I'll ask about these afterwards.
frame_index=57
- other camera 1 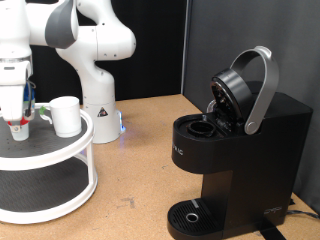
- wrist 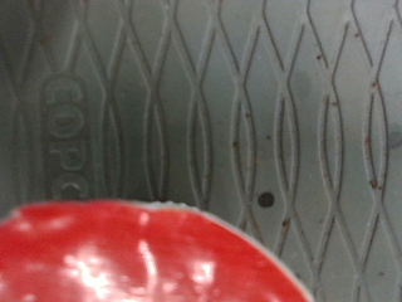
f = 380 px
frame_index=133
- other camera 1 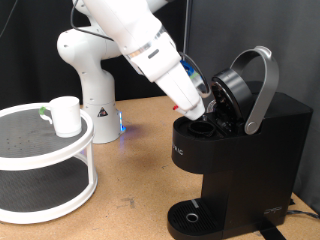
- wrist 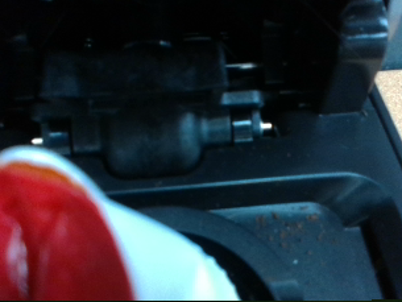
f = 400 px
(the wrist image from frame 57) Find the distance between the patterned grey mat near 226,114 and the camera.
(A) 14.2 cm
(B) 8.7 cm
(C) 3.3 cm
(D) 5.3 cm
(B)
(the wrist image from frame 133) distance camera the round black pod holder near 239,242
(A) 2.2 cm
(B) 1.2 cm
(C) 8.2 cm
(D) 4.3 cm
(C)
